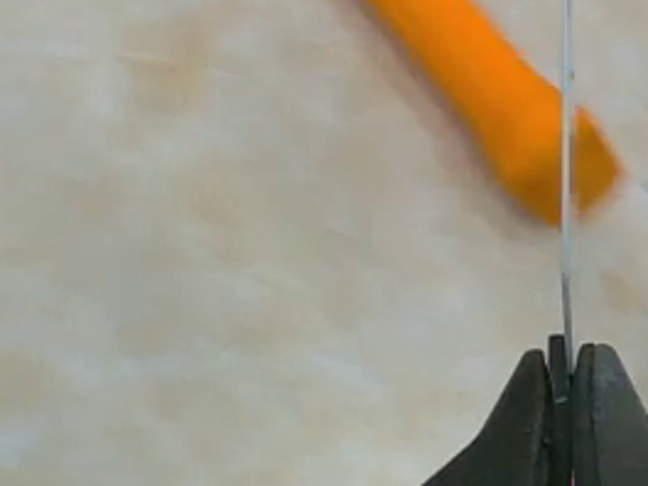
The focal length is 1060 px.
From where this photo was taken, how far away is point (23, 298), in cm? A rough figure will do.

The distance from the camera to point (23, 298) is 38 cm.

Give the depth of point (435, 352) relative to the camera. I need it in cm. A rough figure will do.

The range from the camera to point (435, 352) is 42 cm.

How much farther from the viewer is point (629, 23) than point (435, 209), in cm? A rough figure will do.

Behind point (435, 209), at a greater camera distance, sits point (629, 23), by 7 cm.

Tell me how far it is between point (293, 273) and point (23, 298). I need it in cm. A rough figure will do.

Measured point to point, point (293, 273) and point (23, 298) are 9 cm apart.

Any idea how far point (435, 209) is from point (244, 384), in cm? A rough figure will do.

Taking depth into account, point (435, 209) and point (244, 384) are 11 cm apart.

